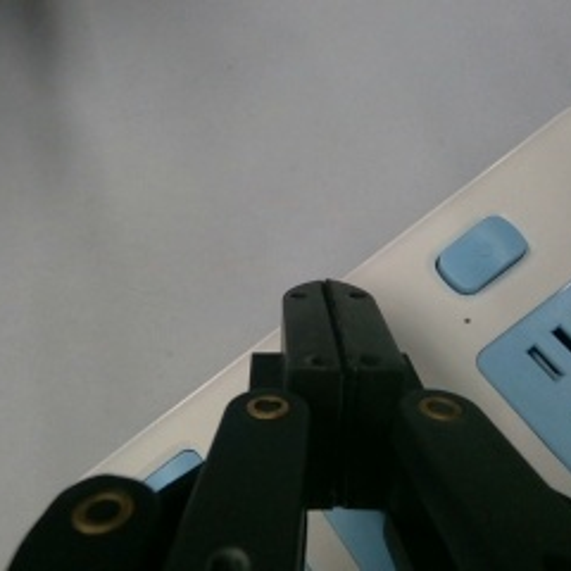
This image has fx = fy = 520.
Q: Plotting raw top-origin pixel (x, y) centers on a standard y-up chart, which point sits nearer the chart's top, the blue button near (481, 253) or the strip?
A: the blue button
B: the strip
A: B
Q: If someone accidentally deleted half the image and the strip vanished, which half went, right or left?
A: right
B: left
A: A
